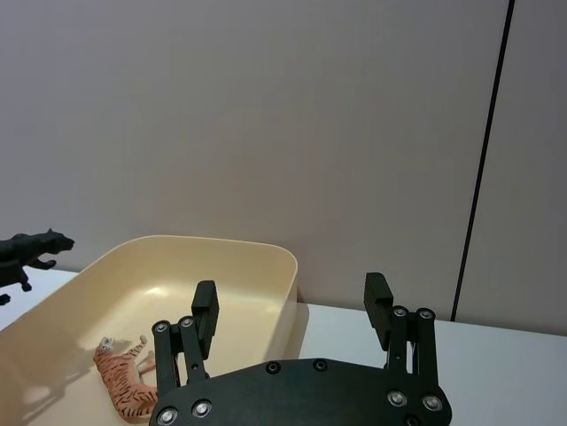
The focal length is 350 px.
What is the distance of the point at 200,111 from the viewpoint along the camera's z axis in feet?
1.200

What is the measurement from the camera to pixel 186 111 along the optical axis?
37.0cm

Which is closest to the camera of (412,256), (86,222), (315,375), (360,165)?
(315,375)

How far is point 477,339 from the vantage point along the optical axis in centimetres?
37.8

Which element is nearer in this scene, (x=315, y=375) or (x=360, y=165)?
(x=315, y=375)

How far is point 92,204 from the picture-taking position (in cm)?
47.6

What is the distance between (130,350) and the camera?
0.382m

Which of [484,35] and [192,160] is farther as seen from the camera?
[192,160]

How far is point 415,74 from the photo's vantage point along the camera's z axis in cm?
29.7

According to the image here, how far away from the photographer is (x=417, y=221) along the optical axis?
362mm

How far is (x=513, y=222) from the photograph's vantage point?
336 millimetres

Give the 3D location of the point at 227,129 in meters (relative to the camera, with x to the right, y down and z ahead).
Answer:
(-0.058, -0.089, 0.368)

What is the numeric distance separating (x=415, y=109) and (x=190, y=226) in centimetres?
29.6

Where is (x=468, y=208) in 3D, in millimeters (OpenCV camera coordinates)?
(183, -5, 341)

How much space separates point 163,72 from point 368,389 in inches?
13.82

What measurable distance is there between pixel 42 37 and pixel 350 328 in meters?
0.466

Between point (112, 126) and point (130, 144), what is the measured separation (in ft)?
0.090

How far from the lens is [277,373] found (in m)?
0.114

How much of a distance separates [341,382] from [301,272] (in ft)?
1.071

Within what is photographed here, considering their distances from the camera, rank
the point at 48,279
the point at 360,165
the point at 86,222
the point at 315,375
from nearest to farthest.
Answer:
the point at 315,375, the point at 360,165, the point at 86,222, the point at 48,279

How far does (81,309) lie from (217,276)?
0.161m

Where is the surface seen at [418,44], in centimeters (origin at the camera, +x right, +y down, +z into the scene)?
(11.3, -13.9, 28.6)

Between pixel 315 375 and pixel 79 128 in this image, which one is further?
pixel 79 128
